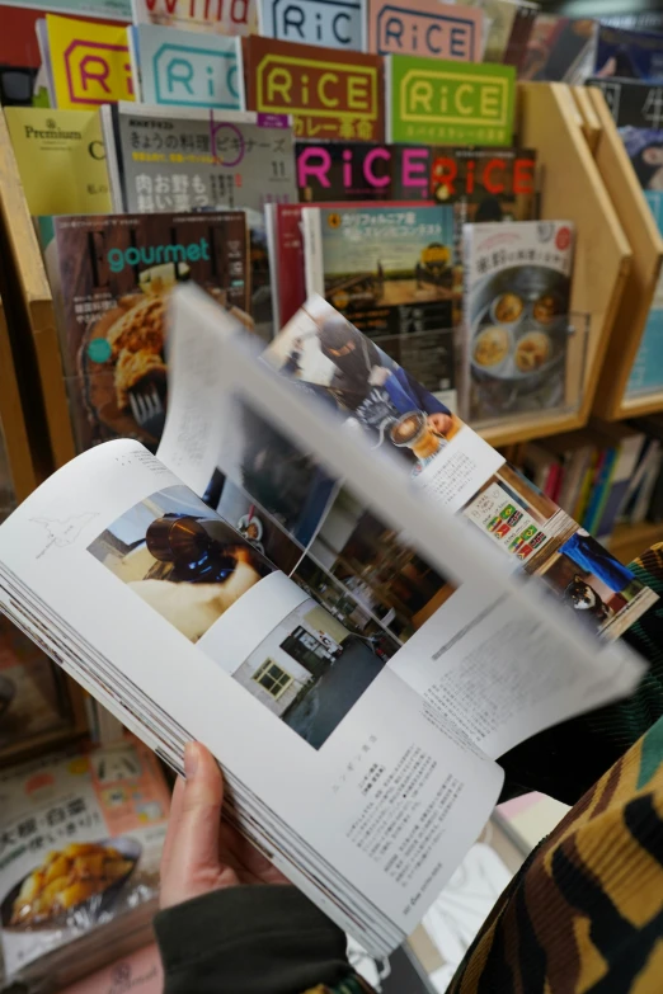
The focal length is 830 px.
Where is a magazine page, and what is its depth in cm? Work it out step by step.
Location: (384, 559)
Edges: (178, 330), (612, 696)
Apparent size = sqrt((612 - 178)^2 + (696 - 330)^2) = 568 px
Physical size: about 25.0 cm
Distance from the camera = focal length * physical size / apparent size = 830 * 25.0 / 568 = 36.5 cm
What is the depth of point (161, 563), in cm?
37.7
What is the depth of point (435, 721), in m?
0.38
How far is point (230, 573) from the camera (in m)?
0.38
